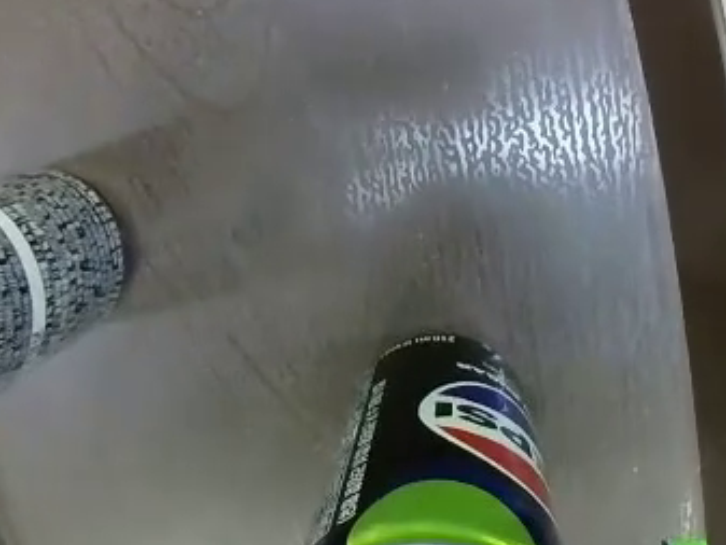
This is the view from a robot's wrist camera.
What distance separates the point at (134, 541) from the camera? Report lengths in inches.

10.0 in

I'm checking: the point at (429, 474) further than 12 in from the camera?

No

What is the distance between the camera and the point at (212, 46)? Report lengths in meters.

0.216 m

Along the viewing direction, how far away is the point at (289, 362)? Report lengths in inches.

9.2 in

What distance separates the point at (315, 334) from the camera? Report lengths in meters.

0.231 m

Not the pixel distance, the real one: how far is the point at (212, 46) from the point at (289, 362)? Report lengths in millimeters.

96 mm

